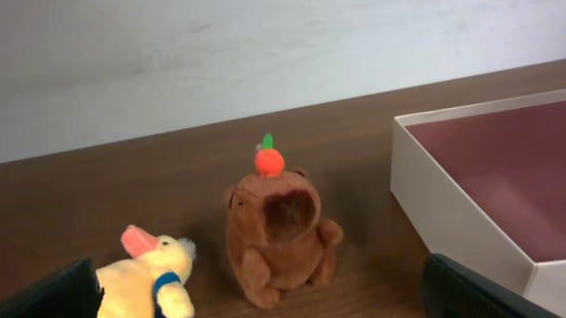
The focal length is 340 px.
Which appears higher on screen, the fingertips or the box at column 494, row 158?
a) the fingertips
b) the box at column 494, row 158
b) the box at column 494, row 158
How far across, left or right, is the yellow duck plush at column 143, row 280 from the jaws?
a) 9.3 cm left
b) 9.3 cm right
a) 9.3 cm left
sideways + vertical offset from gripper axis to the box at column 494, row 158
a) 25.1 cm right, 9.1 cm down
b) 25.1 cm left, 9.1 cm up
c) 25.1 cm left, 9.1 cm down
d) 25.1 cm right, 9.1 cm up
a) 25.1 cm right, 9.1 cm down
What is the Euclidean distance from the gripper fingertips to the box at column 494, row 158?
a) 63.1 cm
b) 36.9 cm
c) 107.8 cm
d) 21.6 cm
b) 36.9 cm
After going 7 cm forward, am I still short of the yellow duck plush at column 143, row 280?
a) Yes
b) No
a) Yes
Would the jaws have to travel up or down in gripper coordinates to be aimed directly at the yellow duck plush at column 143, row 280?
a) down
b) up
a) down
